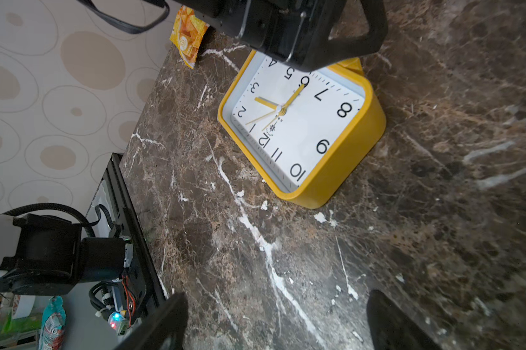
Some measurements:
Prompt: How far left or right, up or down, and forward or back must the fingertips move to reach the clock seen at <303, 123>? Roughly is fine.
Response: From the current fingertip position, the clock seen at <303, 123> is reached by moving 2 centimetres right, 4 centimetres up and 14 centimetres forward.

